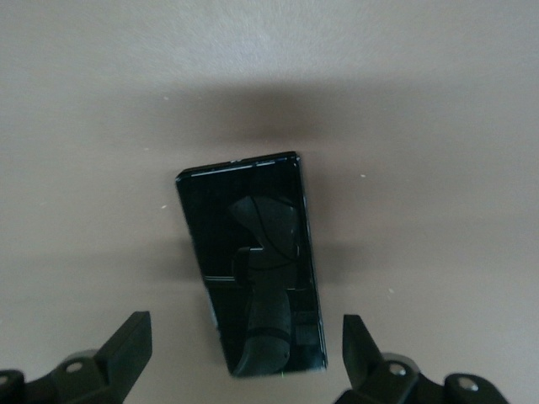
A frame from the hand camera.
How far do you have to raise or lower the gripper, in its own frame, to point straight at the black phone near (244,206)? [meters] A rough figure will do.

up 0.06

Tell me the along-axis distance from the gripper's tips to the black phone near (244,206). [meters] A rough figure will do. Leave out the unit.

0.03

